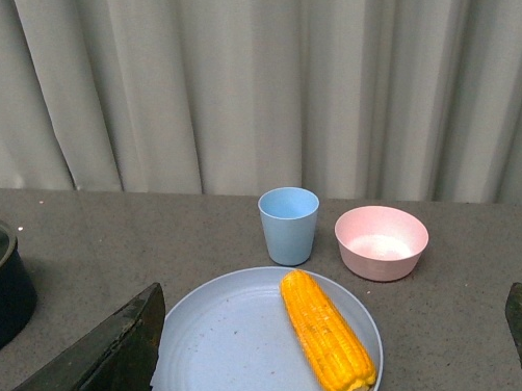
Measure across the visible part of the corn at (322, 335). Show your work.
True size ≈ 4.9 cm
Endpoints: (302, 346), (347, 324)
Apparent size = √((347 - 302)² + (346 - 324)²) = 50 px
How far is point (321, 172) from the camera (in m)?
0.70
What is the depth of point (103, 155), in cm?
69.4
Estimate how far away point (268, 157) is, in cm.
66.4
